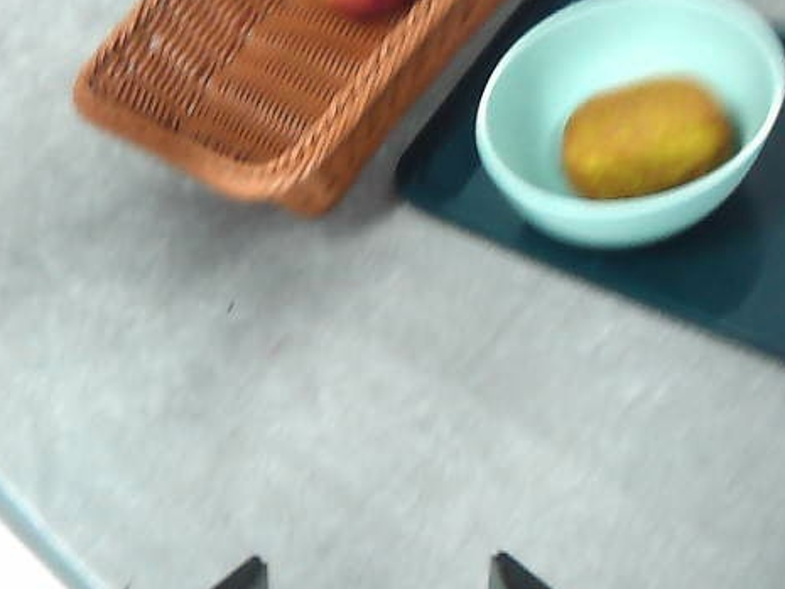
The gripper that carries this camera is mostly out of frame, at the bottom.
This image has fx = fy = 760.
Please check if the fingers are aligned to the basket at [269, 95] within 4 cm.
No.
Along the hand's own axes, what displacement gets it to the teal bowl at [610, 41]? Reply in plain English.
10.9 cm right, 9.8 cm up and 28.5 cm forward in the hand's frame.
